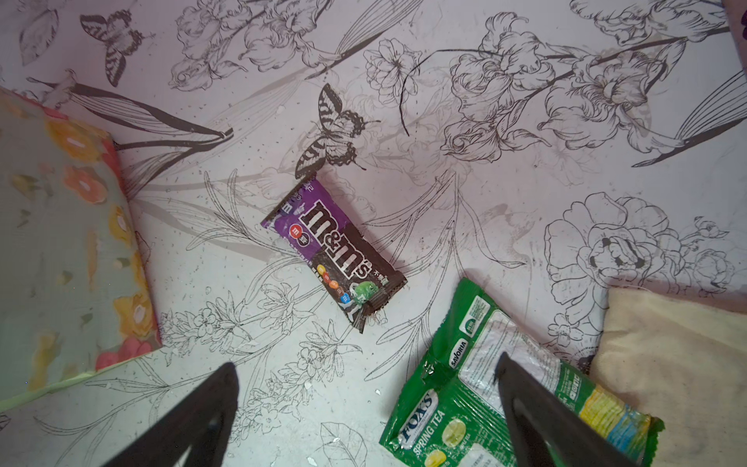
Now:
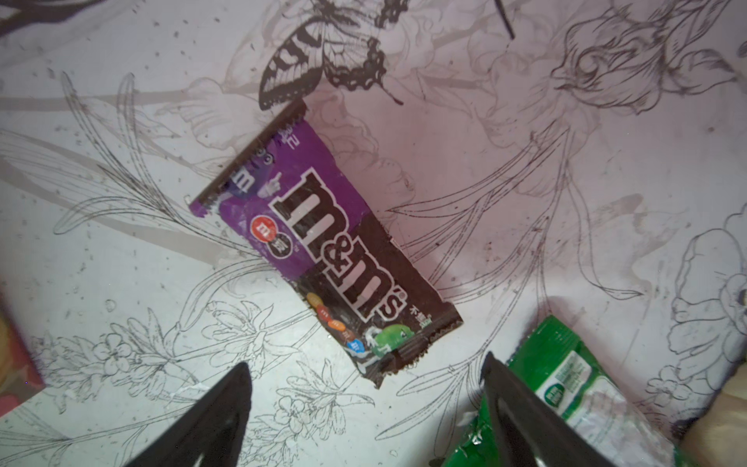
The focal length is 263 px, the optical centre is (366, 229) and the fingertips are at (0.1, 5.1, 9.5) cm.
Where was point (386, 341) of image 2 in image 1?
[361, 292]
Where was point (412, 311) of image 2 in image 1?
[375, 273]
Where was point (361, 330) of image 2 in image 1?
[347, 285]
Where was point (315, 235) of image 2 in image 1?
[320, 231]
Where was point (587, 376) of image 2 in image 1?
[487, 310]
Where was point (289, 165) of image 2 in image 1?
[308, 199]
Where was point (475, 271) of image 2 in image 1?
[416, 256]
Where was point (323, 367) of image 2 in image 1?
[328, 325]
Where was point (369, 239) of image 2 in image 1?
[350, 236]
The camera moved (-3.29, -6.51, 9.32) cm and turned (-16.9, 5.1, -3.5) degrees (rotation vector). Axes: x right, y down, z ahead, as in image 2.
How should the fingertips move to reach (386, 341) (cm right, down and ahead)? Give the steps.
Same point in image 1: (361, 292)
Lens distortion: small
Corrected for the turn = (361, 292) rotated by (16.9, -5.1, 3.5) degrees = (336, 212)
Disparity in y = 212 - 341 = -129 px
Pixels from centre = 212 - 229 = -17 px
Depth = (focal length * move down - pixels from centre * move ahead) / disparity = (263 * (-6.51) - (-17) * 9.32) / (-129) = (-1712.13 - (-158.44)) / (-129) = -1553.69 / (-129) = 12.0 cm
Right of the camera ≈ 0.9 cm
Down from the camera ≈ 4.8 cm
Offset = (right, down, depth) - fingertips = (0.9, 4.8, 12.0) - (0.1, 5.1, 9.5) = (0.8, -0.3, 2.5) cm
Between the fingers? no
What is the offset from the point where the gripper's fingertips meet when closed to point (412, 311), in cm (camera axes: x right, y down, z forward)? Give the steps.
Same point in image 1: (375, 273)
Lens distortion: small
Corrected for the turn = (375, 273) rotated by (16.9, -5.1, 3.5) degrees = (351, 195)
Disparity in y = 195 - 311 = -116 px
Pixels from centre = 195 - 229 = -34 px
Depth = (focal length * move down - pixels from centre * move ahead) / disparity = (263 * (-6.51) - (-34) * 9.32) / (-116) = (-1712.13 - (-316.88)) / (-116) = -1395.25 / (-116) = 12.0 cm
Right of the camera ≈ 2.1 cm
Down from the camera ≈ 3.5 cm
Offset = (right, down, depth) - fingertips = (2.1, 3.5, 12.0) - (0.1, 5.1, 9.5) = (2.0, -1.6, 2.5) cm
Between the fingers? no
